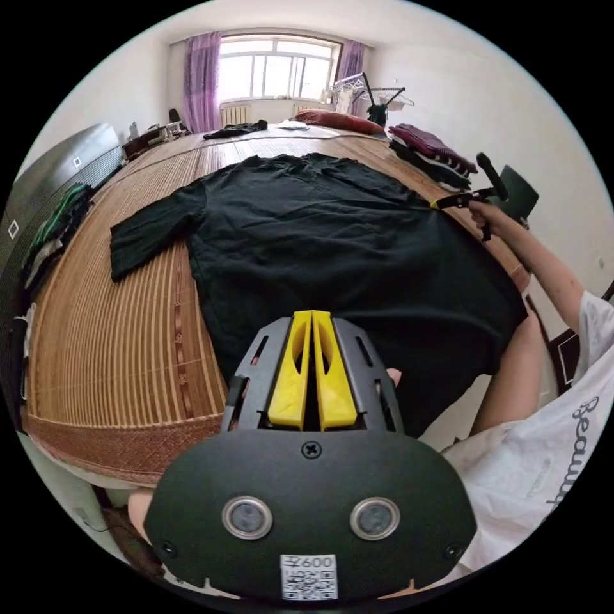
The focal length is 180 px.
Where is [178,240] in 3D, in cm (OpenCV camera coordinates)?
(-28.3, -15.7, 30.7)

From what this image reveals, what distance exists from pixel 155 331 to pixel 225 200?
0.369 metres

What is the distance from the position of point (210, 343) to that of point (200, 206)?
388 millimetres

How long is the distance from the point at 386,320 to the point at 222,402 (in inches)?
9.66

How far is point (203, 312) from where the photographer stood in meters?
0.237

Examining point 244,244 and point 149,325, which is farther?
point 244,244

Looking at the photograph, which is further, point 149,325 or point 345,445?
point 149,325

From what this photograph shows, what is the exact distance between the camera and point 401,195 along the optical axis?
472 millimetres

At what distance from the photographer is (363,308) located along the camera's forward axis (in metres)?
0.263

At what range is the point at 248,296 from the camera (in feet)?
0.858

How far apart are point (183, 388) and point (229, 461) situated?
0.202m

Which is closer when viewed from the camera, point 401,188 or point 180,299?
point 180,299

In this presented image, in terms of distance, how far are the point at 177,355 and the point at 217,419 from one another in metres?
0.103

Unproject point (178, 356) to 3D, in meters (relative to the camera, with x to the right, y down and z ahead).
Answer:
(-0.177, 0.057, 0.201)

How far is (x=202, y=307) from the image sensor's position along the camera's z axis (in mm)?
240

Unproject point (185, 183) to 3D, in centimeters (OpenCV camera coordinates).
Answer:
(-45.4, -46.9, 45.8)

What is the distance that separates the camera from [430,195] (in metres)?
0.566

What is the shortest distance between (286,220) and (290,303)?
211 millimetres

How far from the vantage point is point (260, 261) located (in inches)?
11.67

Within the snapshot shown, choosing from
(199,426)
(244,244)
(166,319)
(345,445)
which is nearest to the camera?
(345,445)

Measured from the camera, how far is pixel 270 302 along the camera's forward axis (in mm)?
258

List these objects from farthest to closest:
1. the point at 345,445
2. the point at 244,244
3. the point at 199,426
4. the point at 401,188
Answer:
the point at 401,188 > the point at 244,244 > the point at 199,426 > the point at 345,445

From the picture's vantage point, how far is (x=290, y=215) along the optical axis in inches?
14.36
